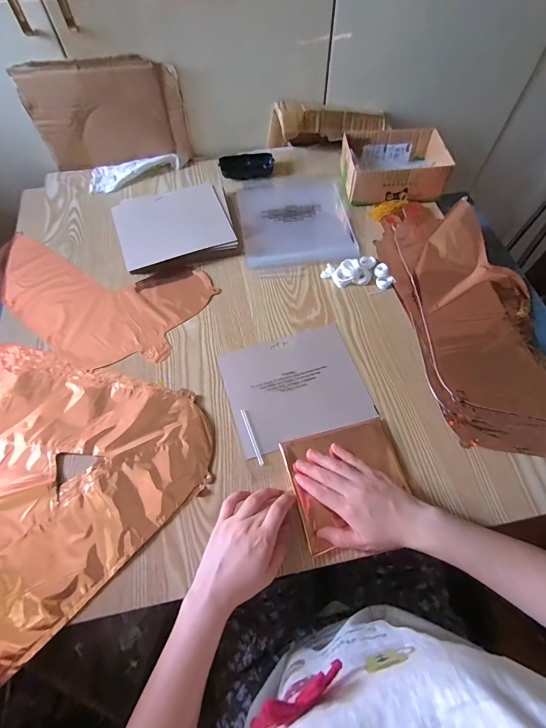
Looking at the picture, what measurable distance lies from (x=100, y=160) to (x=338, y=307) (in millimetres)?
601

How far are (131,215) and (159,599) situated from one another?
603 mm

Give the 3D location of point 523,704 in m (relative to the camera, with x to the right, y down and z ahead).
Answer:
(0.155, 0.211, 0.216)

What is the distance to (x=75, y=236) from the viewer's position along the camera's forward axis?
2.176 ft

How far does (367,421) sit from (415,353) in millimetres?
136

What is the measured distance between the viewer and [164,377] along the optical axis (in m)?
0.52

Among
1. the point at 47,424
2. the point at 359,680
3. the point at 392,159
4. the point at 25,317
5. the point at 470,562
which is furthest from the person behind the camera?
the point at 392,159

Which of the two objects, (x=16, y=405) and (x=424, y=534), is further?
(x=16, y=405)

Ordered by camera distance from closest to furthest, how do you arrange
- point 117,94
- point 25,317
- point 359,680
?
point 359,680
point 25,317
point 117,94

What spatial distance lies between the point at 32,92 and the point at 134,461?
0.68 meters

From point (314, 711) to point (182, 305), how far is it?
0.51 m

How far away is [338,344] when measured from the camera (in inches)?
21.23

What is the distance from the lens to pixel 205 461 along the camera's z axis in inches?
18.00

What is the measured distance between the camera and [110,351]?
0.54 metres

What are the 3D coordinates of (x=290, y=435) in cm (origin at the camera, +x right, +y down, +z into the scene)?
(2.3, 9.6, 46.7)

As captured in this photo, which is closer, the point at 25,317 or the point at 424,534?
the point at 424,534

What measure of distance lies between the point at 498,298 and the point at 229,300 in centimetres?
45.9

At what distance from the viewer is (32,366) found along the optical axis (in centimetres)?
52.5

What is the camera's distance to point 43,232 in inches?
26.52

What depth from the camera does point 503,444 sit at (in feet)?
1.53

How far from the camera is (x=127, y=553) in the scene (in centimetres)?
40.7

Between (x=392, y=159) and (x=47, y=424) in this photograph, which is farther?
(x=392, y=159)

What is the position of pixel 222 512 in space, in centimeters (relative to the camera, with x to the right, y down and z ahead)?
(-5.9, 17.3, 40.7)
